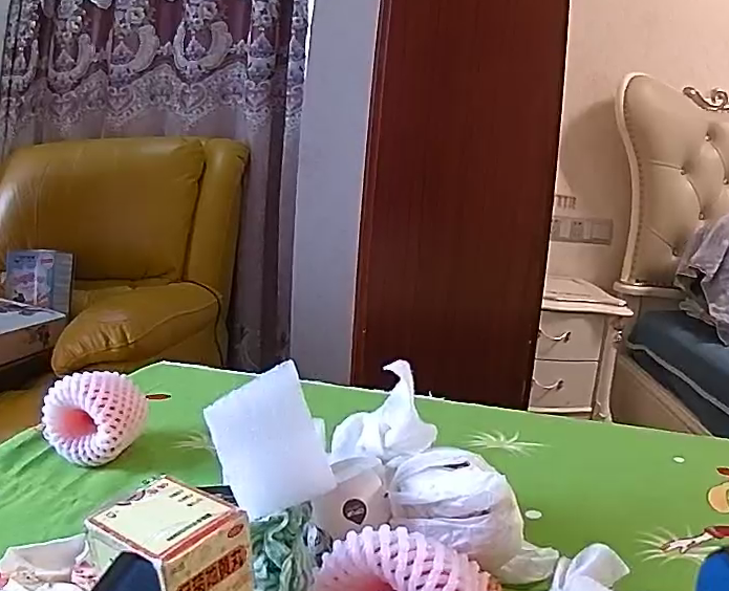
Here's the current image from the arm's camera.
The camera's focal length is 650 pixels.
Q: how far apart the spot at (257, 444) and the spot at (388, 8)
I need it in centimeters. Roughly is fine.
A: 76 cm
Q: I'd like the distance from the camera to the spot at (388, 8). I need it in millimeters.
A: 882 mm
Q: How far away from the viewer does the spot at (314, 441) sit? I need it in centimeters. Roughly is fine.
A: 32 cm
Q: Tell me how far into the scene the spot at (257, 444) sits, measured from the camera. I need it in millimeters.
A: 315 mm
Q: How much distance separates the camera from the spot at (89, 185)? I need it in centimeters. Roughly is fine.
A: 174 cm
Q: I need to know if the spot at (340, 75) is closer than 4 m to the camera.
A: Yes
